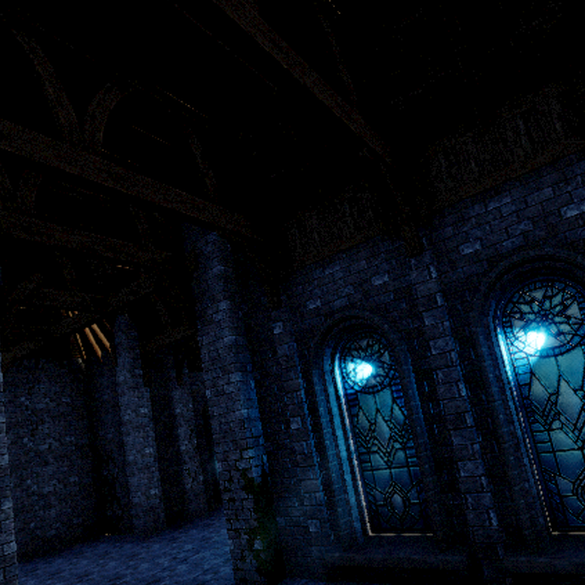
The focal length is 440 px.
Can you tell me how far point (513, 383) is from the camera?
674cm

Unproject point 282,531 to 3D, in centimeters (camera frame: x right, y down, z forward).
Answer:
(-19, 482, 831)

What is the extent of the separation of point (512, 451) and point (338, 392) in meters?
3.24

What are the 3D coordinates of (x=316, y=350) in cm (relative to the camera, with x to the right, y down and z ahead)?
(44, 114, 818)

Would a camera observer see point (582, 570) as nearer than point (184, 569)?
Yes

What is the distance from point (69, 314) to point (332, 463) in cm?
1379

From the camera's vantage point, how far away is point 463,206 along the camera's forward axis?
23.8 feet

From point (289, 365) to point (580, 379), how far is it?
4867 mm

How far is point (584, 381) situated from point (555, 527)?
7.22 ft

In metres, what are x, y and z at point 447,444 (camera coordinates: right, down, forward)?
(2.47, 2.46, 6.79)

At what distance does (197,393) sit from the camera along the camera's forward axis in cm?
1892

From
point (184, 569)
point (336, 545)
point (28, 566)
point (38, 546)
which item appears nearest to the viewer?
point (336, 545)

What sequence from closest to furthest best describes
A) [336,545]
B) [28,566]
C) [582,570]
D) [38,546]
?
[582,570], [336,545], [28,566], [38,546]

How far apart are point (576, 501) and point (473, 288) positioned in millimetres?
3425

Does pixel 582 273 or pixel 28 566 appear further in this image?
pixel 28 566

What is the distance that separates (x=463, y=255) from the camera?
7.12 metres

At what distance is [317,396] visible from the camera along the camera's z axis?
315 inches

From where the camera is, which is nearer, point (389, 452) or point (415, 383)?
point (415, 383)

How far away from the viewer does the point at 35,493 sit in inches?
599

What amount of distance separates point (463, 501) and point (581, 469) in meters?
1.70

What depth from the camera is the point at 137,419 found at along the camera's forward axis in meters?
15.9

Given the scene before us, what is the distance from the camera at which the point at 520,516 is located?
581cm

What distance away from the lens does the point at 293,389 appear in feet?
28.1
